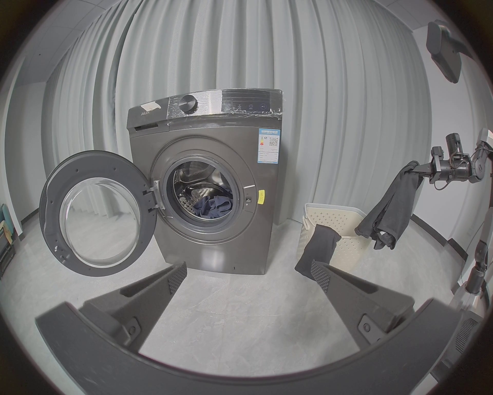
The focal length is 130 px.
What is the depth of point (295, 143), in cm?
89.5
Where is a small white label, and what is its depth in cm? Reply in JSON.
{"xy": [269, 137], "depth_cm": 39.4}
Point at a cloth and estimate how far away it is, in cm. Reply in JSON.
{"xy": [321, 247], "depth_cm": 49.4}
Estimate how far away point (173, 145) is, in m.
0.429
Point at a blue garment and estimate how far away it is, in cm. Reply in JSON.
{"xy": [209, 207], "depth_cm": 71.2}
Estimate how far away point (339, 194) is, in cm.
101.7
